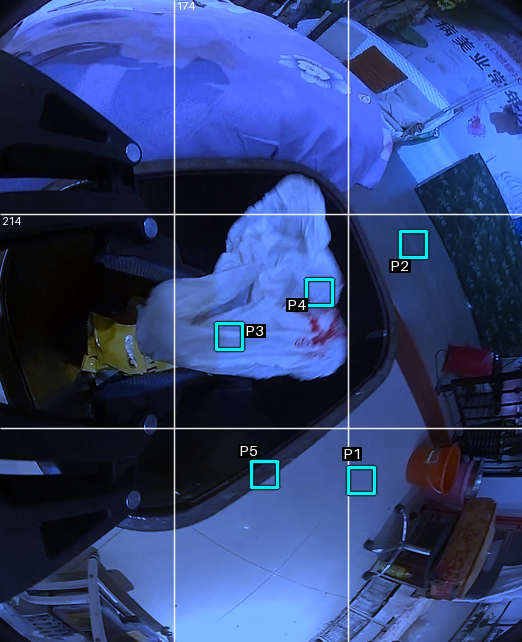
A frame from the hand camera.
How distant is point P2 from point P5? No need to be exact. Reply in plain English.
Roughly 168 cm.
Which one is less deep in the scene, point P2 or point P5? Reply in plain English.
Point P5, by the look of it.
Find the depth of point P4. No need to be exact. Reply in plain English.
That's 16 cm.
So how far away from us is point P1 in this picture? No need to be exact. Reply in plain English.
Approximately 94 cm.
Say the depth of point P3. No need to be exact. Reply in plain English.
Close to 11 cm.
